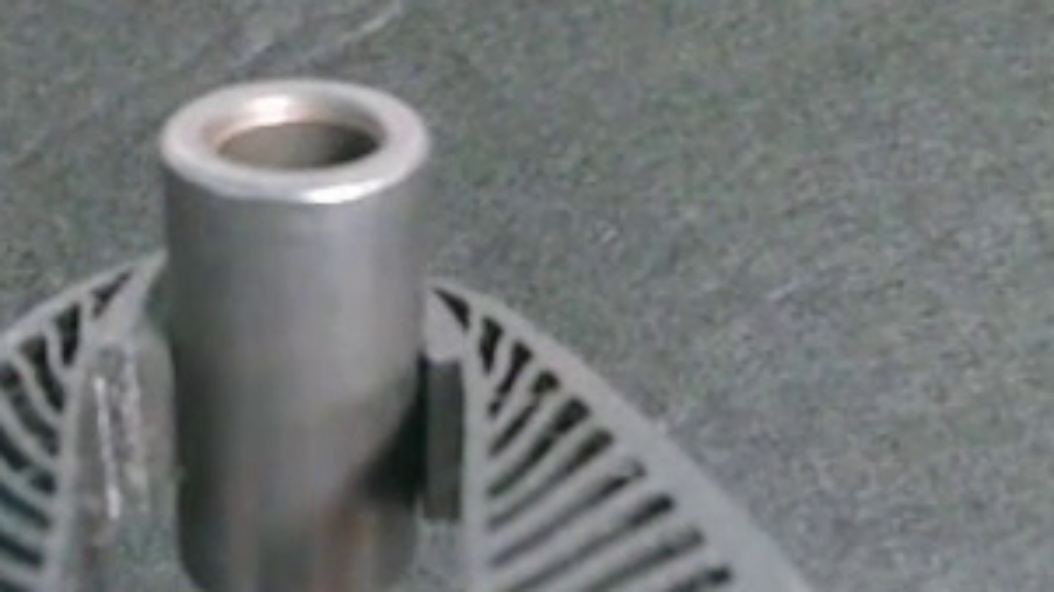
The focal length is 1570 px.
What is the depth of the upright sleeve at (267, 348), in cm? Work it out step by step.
Real size ≈ 1.9 cm
Edge pixels: (169, 348), (421, 348)
Apparent size = 421 - 169 = 252 px
Depth = focal length × real size / apparent size = 1570 × 1.9 / 252 = 11.8 cm
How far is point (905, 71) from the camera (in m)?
0.263
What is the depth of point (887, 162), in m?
0.254
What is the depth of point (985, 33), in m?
0.266
